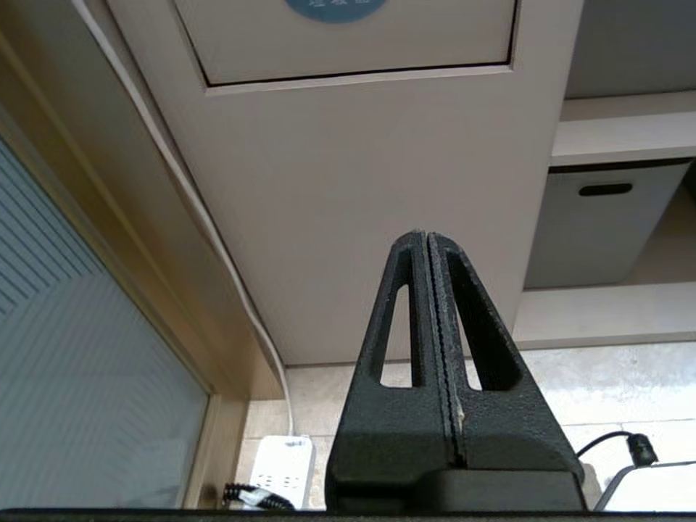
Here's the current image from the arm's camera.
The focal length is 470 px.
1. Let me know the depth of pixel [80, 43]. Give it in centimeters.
40.2 centimeters from the camera.
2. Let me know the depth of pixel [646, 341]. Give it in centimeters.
81.5 centimeters from the camera.
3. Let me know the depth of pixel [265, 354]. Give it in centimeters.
77.5 centimeters from the camera.
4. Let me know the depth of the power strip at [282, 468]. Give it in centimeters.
79.5 centimeters from the camera.
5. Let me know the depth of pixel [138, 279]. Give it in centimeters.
57.5 centimeters from the camera.
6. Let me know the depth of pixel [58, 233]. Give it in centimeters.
47.2 centimeters from the camera.
